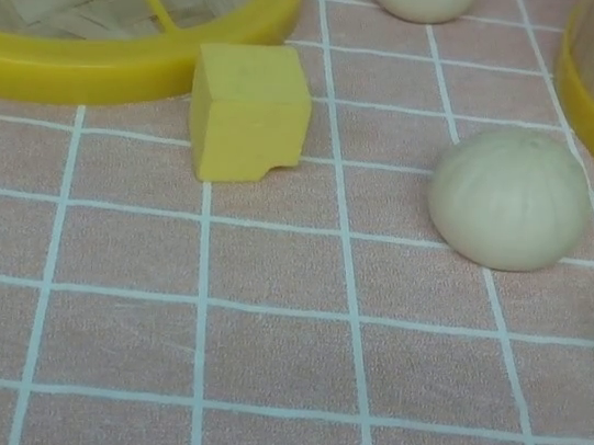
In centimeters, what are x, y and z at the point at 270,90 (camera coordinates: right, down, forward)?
(-0.9, -4.5, 34.0)

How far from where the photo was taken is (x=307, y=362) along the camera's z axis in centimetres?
29.9

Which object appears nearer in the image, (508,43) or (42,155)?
(42,155)

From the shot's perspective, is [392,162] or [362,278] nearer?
[362,278]

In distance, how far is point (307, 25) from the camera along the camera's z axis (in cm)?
44.5

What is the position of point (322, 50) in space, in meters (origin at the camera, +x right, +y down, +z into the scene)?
(0.010, -0.073, 0.432)

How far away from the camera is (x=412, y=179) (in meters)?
0.378

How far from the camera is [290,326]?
1.013 feet

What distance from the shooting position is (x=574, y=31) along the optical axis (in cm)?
43.4

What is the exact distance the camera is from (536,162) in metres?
0.341

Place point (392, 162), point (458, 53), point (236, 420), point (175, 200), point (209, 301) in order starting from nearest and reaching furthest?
point (236, 420)
point (209, 301)
point (175, 200)
point (392, 162)
point (458, 53)

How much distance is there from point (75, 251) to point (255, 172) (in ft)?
0.248

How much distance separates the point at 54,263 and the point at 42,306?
0.062ft

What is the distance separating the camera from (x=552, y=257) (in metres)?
0.344

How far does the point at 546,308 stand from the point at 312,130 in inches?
4.40

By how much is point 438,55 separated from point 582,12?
0.194ft

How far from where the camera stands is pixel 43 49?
36.3 centimetres

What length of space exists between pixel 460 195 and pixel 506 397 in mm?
72

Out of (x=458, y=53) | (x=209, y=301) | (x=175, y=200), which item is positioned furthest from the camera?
(x=458, y=53)

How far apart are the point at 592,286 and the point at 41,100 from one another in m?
0.208

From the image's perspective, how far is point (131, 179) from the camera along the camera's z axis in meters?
0.346

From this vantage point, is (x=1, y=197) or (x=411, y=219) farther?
(x=411, y=219)

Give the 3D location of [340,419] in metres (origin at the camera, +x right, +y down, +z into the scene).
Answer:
(0.013, 0.057, 0.285)
